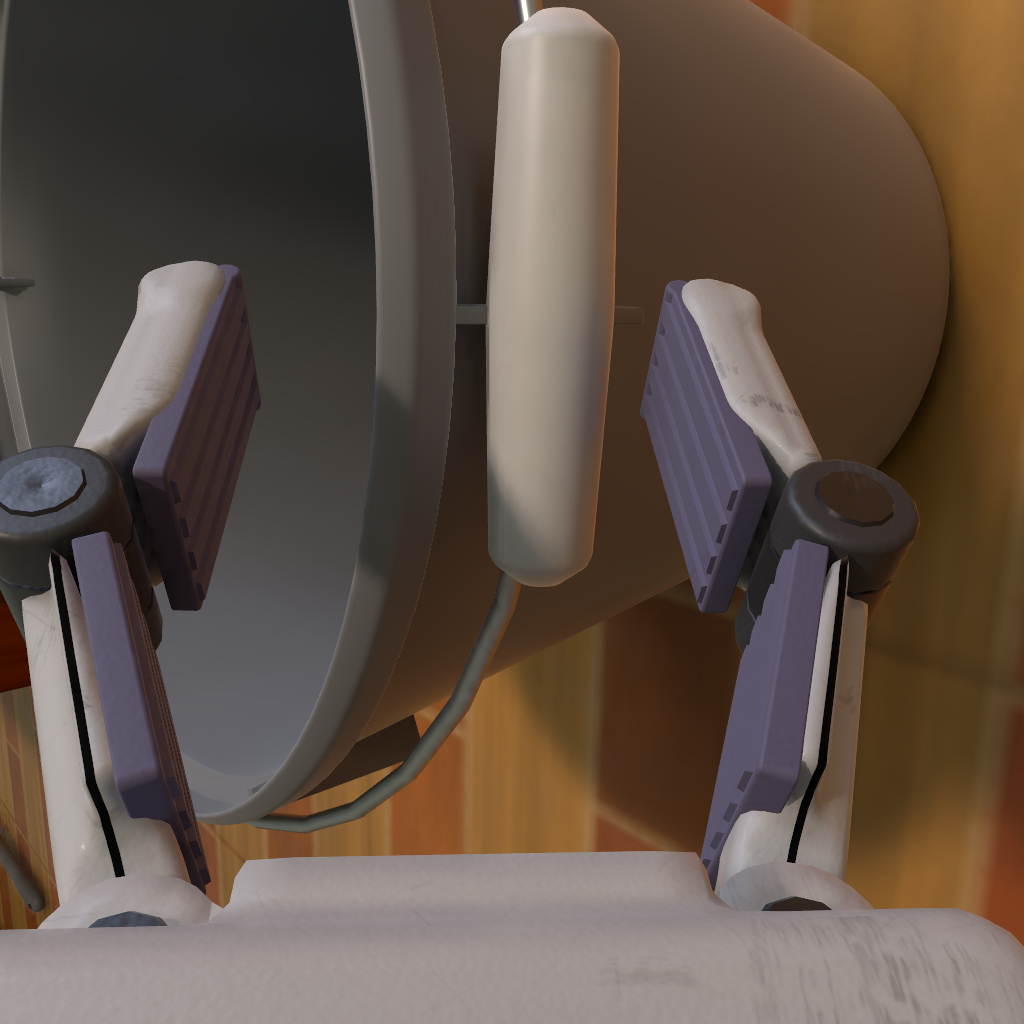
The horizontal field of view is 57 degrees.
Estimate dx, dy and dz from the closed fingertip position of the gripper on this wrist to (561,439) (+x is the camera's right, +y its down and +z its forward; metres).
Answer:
(0.016, 0.007, 0.013)

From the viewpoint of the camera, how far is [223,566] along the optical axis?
0.358 meters

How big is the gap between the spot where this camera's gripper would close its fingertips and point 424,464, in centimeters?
2.0

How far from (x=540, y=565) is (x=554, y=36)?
0.080 meters

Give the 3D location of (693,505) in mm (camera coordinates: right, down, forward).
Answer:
(24, -1, 123)

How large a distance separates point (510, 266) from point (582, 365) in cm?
1.9

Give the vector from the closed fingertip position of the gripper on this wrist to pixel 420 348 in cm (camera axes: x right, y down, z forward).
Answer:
(-0.6, -0.7, 0.8)

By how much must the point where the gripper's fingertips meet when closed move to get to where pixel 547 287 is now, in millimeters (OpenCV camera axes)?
(13, -16, 7)

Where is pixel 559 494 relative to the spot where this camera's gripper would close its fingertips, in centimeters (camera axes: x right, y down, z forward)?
(1.6, 1.5, 1.6)

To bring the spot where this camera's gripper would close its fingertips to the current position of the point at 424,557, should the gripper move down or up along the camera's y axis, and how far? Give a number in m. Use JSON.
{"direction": "down", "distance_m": 0.026}

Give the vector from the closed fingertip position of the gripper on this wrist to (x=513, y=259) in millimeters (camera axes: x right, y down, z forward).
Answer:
(8, -21, 8)

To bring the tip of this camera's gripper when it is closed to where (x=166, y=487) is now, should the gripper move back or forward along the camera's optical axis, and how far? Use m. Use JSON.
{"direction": "back", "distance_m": 0.033}

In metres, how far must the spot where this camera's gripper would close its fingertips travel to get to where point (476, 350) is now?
0.027

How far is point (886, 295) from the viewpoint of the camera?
29.1 cm

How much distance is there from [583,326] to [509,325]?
0.038 ft

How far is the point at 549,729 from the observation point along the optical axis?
0.534 m

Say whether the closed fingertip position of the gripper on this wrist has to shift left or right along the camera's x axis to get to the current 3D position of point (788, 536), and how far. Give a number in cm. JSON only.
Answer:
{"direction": "right", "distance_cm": 3.9}

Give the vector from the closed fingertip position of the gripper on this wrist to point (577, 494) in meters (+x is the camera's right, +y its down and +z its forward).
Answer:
(0.019, 0.015, 0.017)

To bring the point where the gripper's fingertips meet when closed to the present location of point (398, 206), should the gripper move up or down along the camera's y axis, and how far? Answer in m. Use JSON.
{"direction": "up", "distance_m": 0.027}

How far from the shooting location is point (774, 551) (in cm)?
10.8
